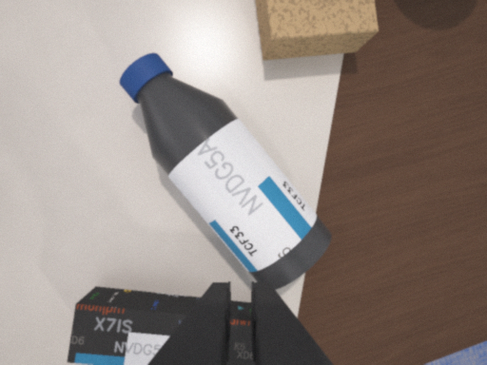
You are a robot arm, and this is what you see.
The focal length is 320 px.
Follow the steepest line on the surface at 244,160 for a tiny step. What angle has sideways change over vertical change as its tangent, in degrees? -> 65
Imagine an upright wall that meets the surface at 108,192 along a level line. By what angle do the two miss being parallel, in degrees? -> 90
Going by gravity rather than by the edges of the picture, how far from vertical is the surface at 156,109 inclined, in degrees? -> 54
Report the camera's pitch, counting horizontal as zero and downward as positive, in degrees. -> 84
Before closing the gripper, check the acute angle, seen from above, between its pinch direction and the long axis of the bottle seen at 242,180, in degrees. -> 50
